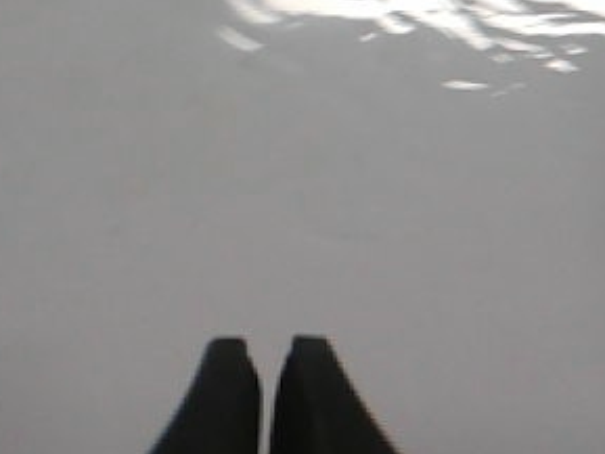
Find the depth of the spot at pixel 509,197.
approximately 26.3 cm

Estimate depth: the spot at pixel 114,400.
approximately 24.2 cm

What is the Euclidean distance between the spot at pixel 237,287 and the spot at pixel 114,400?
approximately 3.8 cm

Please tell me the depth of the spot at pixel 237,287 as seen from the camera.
approximately 25.0 cm

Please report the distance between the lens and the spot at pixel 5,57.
approximately 25.1 cm

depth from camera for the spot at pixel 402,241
approximately 25.8 cm

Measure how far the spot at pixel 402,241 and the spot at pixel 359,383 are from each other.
approximately 3.6 cm

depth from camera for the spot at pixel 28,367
approximately 24.1 cm

